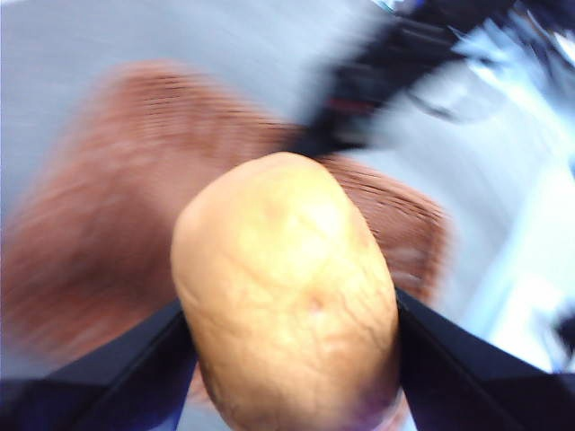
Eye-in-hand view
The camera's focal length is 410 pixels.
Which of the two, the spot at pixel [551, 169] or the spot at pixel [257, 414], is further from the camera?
The spot at pixel [551, 169]
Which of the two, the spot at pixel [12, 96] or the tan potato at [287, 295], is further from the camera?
The spot at pixel [12, 96]
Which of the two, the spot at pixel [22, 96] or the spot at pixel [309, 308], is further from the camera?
The spot at pixel [22, 96]
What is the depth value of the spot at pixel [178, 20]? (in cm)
~66.1 centimeters
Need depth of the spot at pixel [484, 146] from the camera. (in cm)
~67.5 centimeters
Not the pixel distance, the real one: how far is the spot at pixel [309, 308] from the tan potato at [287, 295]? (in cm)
~0.6 centimeters
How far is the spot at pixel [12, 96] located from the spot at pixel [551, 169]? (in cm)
~79.9 centimeters
